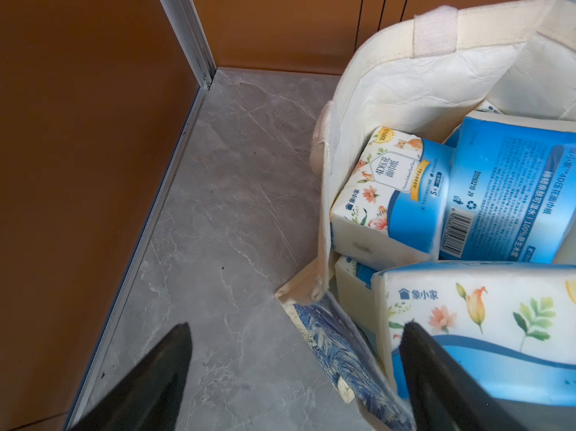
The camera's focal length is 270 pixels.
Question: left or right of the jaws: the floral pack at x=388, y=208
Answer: right

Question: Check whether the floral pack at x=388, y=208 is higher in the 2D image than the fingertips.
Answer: yes

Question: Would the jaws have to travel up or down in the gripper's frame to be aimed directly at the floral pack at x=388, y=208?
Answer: down

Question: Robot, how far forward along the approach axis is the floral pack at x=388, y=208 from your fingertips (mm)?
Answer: 139 mm

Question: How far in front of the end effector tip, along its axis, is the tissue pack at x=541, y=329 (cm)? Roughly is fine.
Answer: 4 cm

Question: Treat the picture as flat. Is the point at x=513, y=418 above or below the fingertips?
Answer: below

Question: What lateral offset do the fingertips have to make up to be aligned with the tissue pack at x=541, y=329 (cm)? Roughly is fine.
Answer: 13 cm to the right

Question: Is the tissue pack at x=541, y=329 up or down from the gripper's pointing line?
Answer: down

